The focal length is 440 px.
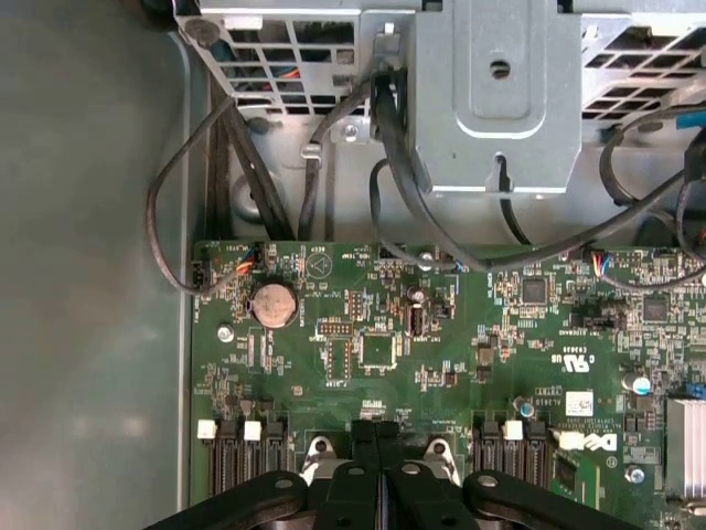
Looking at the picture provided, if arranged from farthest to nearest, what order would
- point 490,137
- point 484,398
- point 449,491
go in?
point 484,398, point 490,137, point 449,491

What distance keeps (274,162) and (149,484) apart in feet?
0.513

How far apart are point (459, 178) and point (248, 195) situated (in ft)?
0.418

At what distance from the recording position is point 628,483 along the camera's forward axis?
206mm

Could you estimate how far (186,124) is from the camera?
0.202 meters

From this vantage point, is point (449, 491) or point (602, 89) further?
point (602, 89)

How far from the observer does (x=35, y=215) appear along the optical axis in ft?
0.362

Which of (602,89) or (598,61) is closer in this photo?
(598,61)

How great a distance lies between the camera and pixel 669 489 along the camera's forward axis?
0.205 m

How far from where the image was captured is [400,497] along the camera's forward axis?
0.100 metres

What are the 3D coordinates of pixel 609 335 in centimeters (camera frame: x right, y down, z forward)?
(12.3, 3.1, 20.7)

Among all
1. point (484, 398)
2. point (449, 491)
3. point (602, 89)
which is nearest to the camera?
point (449, 491)

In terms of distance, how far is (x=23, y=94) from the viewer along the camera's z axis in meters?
0.105

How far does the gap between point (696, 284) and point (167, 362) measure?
0.813 feet

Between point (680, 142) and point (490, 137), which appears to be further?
point (680, 142)

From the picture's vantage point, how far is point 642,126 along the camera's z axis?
21.8cm

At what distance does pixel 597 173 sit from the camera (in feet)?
0.730

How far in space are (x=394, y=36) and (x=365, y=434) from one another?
0.129m

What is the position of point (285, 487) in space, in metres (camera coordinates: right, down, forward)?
(-0.016, 0.054, 0.107)

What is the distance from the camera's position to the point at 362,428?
0.147 m

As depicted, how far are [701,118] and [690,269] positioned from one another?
2.72 inches

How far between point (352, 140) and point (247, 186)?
0.058 meters

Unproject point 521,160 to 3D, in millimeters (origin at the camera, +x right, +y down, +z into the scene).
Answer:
(50, -32, 126)
